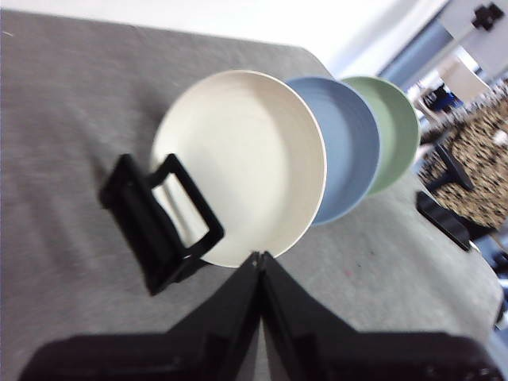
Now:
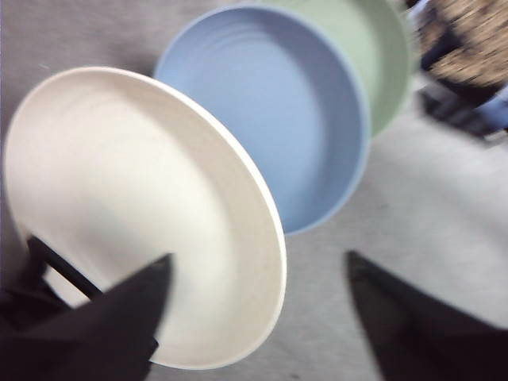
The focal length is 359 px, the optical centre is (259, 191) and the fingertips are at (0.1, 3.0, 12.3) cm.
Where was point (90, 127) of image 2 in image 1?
[224, 108]
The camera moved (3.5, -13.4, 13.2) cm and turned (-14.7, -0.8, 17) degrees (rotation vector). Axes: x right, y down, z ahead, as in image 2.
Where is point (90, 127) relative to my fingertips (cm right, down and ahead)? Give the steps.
Same point in image 1: (224, 108)
Lens distortion: small
Without the rotation = (224, 108) rotated by (14.7, 0.8, -17) degrees = (187, 19)
Parallax in y = 19 − 127 = -108 px
Pixels from centre = 19 − 191 = -172 px
Depth = (focal length × move down − pixels from centre × move ahead) ÷ parallax = (359 × (-13.4) − (-172) × 13.2) ÷ (-108) = (-4810.6 − (-2270.4)) ÷ (-108) = -2540.2 ÷ (-108) = 23.5 cm
Right of the camera = (x − centre x) × depth ÷ focal length = (90 − 259) × 23.5 ÷ 359 = -11.1 cm
Down from the camera = (y − centre y) × depth ÷ focal length = (127 − 191) × 23.5 ÷ 359 = -4.2 cm
From the fingertips = (right, down, depth) − fingertips = (-11.1, -4.2, 23.5) − (0.1, 3.0, 12.3) = (-11.2, -7.2, 11.2) cm
Is that point where the fingertips would close? no
